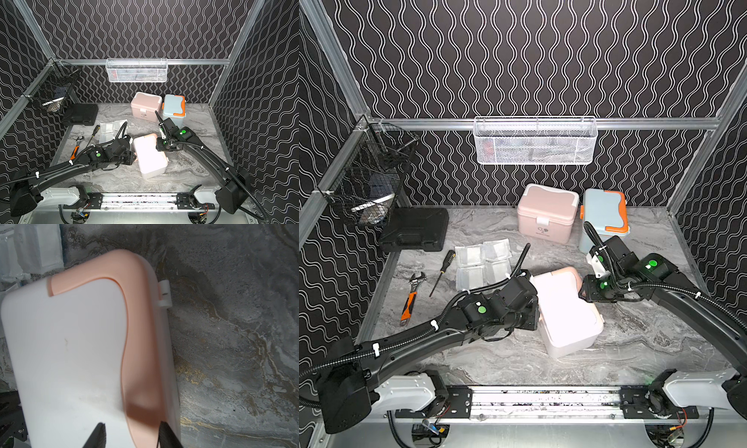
(1) What's the hand-relative offset to the peach handle at pixel column 141, row 356? Use metres. A rough figure will do.
Solution: 0.00 metres to the right, 0.04 metres up, 0.03 metres forward
